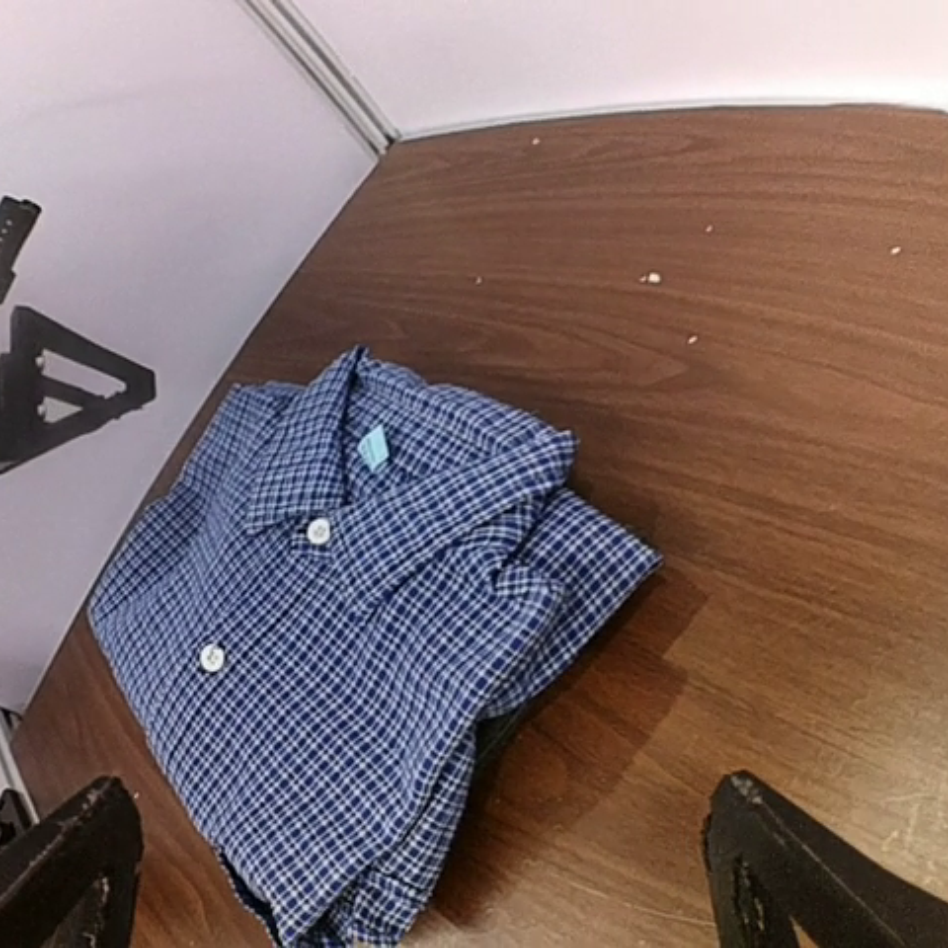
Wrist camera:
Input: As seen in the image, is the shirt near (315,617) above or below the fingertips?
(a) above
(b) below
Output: a
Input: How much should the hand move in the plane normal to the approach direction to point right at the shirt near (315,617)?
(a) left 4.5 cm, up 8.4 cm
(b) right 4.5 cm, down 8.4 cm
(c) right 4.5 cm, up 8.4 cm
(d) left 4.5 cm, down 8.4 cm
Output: d
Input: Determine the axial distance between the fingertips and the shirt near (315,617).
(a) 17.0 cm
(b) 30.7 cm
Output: a
